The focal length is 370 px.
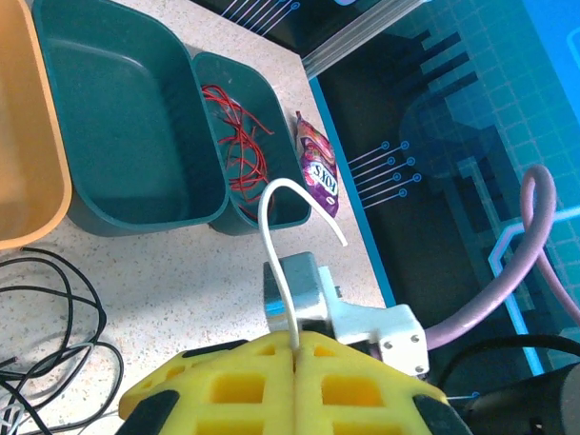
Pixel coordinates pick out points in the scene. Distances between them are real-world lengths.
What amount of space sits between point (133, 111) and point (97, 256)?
178mm

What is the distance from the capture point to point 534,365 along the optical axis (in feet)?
2.129

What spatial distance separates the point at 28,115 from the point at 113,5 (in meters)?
0.156

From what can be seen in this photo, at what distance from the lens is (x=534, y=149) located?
643 mm

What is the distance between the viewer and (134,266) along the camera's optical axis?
0.372 metres

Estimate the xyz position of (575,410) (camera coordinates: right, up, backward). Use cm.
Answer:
(9.5, -6.4, -12.2)

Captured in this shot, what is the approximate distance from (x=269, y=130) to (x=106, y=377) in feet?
1.289

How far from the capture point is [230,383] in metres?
0.071

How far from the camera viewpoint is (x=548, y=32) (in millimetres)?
623

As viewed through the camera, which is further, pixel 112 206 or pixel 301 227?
pixel 301 227

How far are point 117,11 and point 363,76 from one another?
56.8 cm

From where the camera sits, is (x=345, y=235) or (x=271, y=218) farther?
(x=345, y=235)

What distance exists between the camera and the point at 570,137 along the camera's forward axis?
0.612 m

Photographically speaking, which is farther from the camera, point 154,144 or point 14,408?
point 154,144

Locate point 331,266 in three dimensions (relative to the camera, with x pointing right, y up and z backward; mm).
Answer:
(73, -86, -647)

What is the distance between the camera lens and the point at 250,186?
21.32 inches

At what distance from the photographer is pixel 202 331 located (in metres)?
0.406
